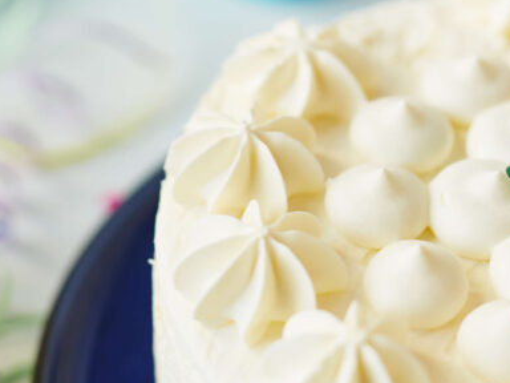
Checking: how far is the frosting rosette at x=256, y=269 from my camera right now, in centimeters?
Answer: It's 35.0 cm away.
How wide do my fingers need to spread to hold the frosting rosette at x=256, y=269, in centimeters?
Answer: 2.9 cm or so.
